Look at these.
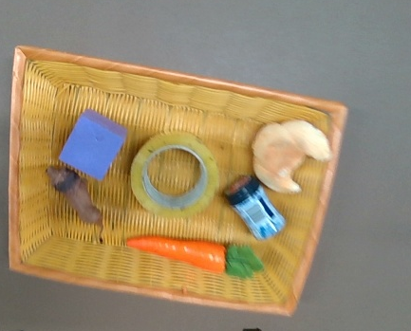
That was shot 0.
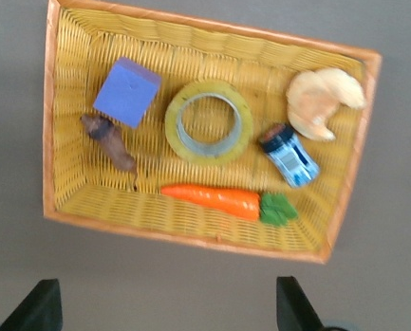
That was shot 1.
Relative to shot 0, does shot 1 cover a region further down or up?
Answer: down
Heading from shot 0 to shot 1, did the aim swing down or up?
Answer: down
